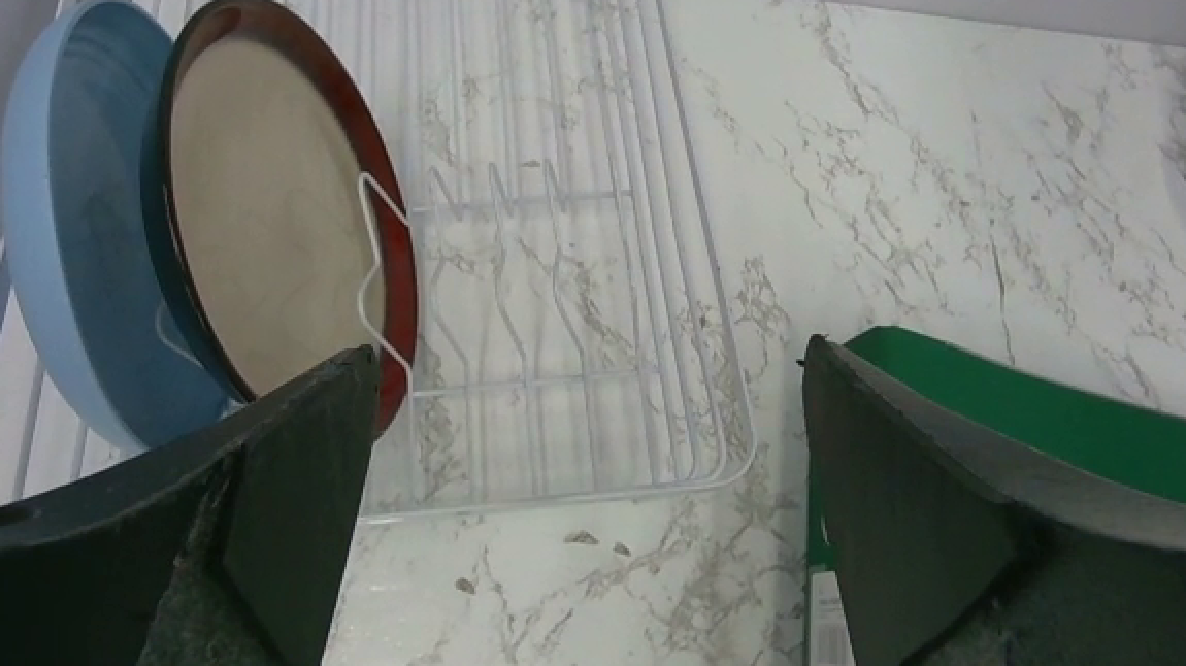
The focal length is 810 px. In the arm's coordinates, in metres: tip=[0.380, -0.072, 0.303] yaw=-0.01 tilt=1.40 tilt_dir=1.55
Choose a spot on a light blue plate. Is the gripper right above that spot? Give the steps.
Light blue plate: pixel (58, 223)
Where the gripper would land: (556, 589)
Offset right in the image ≈ -0.171 m
Offset up in the image ≈ 0.085 m
Image right, in the arm's axes = (cos(yaw), sin(yaw)) = (cos(-0.01), sin(-0.01)) = (1.000, -0.010)
Image up, in the arm's axes = (-sin(yaw), cos(yaw)) = (0.010, 1.000)
Move = offset right × image right + offset up × image up = -0.171 × (1.000, -0.010) + 0.085 × (0.010, 1.000) = (-0.170, 0.087) m
Target = tip + move = (0.380, -0.072) + (-0.170, 0.087) = (0.210, 0.015) m
Distance to move = √((-0.170)² + 0.087²) = 0.191 m
Lined up (within 0.02 m)? 0.191 ≥ 0.02, so no
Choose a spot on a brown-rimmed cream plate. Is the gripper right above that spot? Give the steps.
Brown-rimmed cream plate: pixel (267, 213)
Where the gripper would land: (556, 589)
Offset right in the image ≈ -0.129 m
Offset up in the image ≈ 0.131 m
Image right, in the arm's axes = (cos(yaw), sin(yaw)) = (cos(-0.01), sin(-0.01)) = (1.000, -0.010)
Image up, in the arm's axes = (-sin(yaw), cos(yaw)) = (0.010, 1.000)
Move = offset right × image right + offset up × image up = -0.129 × (1.000, -0.010) + 0.131 × (0.010, 1.000) = (-0.128, 0.132) m
Target = tip + move = (0.380, -0.072) + (-0.128, 0.132) = (0.252, 0.060) m
Distance to move = √((-0.128)² + 0.132²) = 0.184 m
Lined up (within 0.02 m)? 0.184 ≥ 0.02, so no
